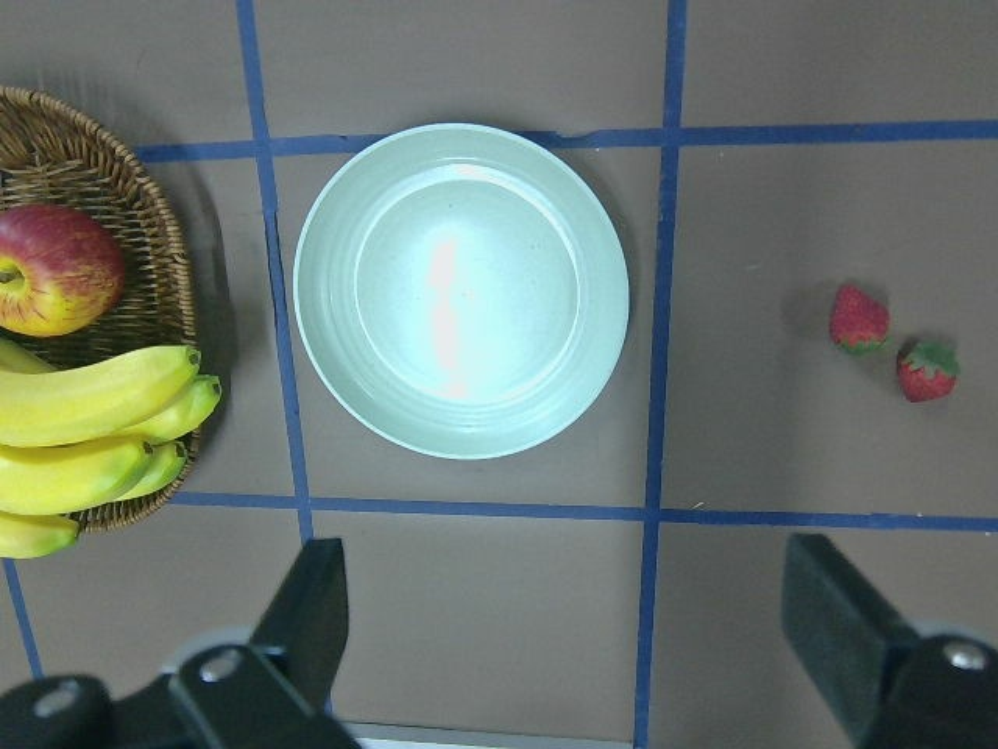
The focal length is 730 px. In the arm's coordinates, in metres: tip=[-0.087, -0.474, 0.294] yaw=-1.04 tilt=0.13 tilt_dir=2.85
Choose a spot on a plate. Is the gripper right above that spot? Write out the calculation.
Plate: at (462, 272)
Where the gripper would land: (586, 299)
Error right in the picture: about -0.073 m
Error up in the picture: about 0.015 m
Picture right, in the arm's axes = (cos(yaw), sin(yaw)) = (cos(-1.04), sin(-1.04)) = (0.506, -0.862)
Picture up, in the arm's axes = (-sin(yaw), cos(yaw)) = (0.862, 0.506)
Move = error right * picture right + error up * picture up = -0.073 * (0.506, -0.862) + 0.015 * (0.862, 0.506) = (-0.024, 0.071) m
Target = tip + move = (-0.087, -0.474) + (-0.024, 0.071) = (-0.111, -0.403) m
Length of the move = sqrt((-0.024)^2 + 0.071^2) = 0.075 m
Lined up (within 0.02 m)? 0.075 >= 0.02, so no
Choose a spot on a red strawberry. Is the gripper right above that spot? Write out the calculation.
Red strawberry: at (927, 367)
Where the gripper would land: (586, 299)
Error right in the picture: about 0.190 m
Error up in the picture: about -0.035 m
Picture right, in the arm's axes = (cos(yaw), sin(yaw)) = (cos(-1.04), sin(-1.04)) = (0.506, -0.862)
Picture up, in the arm's axes = (-sin(yaw), cos(yaw)) = (0.862, 0.506)
Move = error right * picture right + error up * picture up = 0.190 * (0.506, -0.862) + (-0.035) * (0.862, 0.506) = (0.066, -0.181) m
Target = tip + move = (-0.087, -0.474) + (0.066, -0.181) = (-0.021, -0.655) m
Length of the move = sqrt(0.066^2 + (-0.181)^2) = 0.193 m
Lined up (within 0.02 m)? 0.193 >= 0.02, so no
